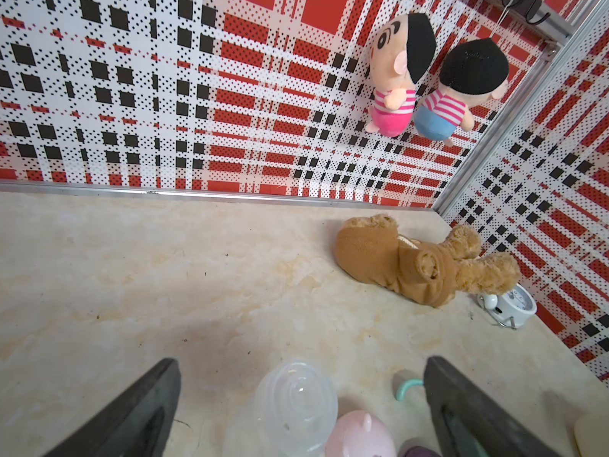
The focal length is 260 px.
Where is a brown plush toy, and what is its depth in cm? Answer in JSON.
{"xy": [425, 271], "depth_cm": 37.4}
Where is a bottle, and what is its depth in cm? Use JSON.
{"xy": [285, 421], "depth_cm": 15.7}
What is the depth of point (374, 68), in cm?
43.9
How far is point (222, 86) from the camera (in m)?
0.445
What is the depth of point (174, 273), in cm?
36.7
